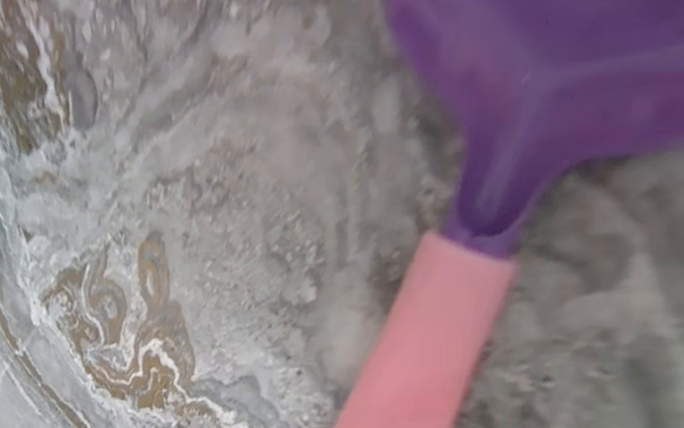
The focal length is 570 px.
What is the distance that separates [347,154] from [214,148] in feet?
0.108

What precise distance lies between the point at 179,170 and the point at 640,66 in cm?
9.4

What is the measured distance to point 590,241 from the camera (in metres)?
0.113

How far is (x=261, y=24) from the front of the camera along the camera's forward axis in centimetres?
13.0

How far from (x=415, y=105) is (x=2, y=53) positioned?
0.118 metres

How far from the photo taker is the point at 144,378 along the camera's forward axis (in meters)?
0.149

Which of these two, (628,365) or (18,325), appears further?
(18,325)

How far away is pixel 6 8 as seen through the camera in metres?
0.152

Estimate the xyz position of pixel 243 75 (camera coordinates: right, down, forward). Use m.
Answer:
(-0.024, -0.029, 0.132)

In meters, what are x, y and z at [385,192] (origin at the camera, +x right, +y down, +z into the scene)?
(0.008, -0.004, 0.124)

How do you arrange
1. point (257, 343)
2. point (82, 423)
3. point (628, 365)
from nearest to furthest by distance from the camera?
point (628, 365) → point (257, 343) → point (82, 423)

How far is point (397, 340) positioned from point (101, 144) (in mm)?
92

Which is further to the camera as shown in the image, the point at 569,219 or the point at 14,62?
the point at 14,62

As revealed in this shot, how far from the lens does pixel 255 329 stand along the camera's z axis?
0.136 metres

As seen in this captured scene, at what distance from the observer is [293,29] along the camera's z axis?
0.418 feet

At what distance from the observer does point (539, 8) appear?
0.106 metres

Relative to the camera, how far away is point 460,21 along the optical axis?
10.9cm

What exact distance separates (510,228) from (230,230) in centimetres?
6.3

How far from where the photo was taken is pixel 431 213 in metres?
0.122

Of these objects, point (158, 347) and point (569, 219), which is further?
point (158, 347)

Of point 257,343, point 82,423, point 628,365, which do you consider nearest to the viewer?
point 628,365

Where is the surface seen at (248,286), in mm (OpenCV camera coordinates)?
(-24, 17, 136)

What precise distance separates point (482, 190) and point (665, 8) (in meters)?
0.036
